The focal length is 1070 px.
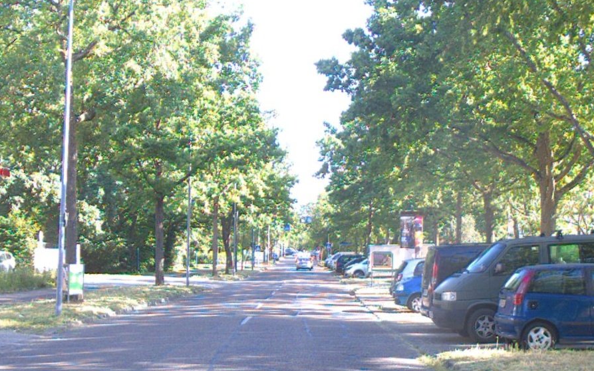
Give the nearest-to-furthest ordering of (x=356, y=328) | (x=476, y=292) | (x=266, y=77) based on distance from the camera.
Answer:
(x=476, y=292) → (x=356, y=328) → (x=266, y=77)

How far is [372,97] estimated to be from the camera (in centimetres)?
4286

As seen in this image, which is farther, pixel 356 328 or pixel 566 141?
pixel 566 141

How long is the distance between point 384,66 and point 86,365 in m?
30.3

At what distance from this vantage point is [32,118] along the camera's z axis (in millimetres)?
34134

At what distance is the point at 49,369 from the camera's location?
1627 centimetres

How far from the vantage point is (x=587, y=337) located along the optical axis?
1725 centimetres

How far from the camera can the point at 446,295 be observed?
20.5m

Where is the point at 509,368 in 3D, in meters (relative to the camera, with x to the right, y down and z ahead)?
(2.81, 2.31, 14.08)

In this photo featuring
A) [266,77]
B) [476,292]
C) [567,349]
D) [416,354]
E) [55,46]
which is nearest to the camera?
[567,349]

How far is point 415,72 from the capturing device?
44.6 metres

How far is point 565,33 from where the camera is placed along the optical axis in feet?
46.2

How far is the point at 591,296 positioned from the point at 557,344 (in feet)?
3.06

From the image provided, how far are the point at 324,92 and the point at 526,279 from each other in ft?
81.2

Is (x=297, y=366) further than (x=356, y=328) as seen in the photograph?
No

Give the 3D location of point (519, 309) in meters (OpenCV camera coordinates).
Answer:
(3.62, 1.92, 17.37)

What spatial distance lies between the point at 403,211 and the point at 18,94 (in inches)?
1903

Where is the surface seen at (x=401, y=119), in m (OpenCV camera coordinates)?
(4.34, -2.62, 44.85)

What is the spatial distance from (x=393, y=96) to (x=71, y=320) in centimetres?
1776

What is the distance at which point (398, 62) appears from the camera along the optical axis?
4457cm

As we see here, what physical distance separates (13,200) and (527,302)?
2301 inches

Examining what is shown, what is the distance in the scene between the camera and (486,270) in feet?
66.4

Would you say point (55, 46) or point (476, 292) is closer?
point (476, 292)
